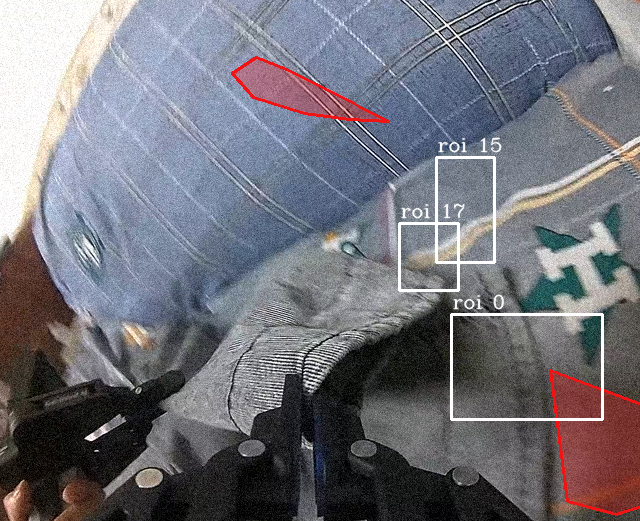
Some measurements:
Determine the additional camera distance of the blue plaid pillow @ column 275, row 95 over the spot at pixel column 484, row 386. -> 18.6 cm
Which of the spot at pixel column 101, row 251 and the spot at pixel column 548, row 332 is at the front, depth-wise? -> the spot at pixel column 548, row 332
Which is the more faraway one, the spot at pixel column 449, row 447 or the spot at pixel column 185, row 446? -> the spot at pixel column 185, row 446
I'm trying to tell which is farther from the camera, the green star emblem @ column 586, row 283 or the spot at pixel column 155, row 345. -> the spot at pixel column 155, row 345
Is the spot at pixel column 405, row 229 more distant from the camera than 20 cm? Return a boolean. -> true
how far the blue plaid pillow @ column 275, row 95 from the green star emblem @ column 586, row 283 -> 36.5 cm
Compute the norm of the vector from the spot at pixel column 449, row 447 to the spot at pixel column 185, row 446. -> 32.5 cm
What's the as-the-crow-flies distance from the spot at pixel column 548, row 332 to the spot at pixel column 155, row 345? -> 72.2 cm
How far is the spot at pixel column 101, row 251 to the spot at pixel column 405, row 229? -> 59.0 cm
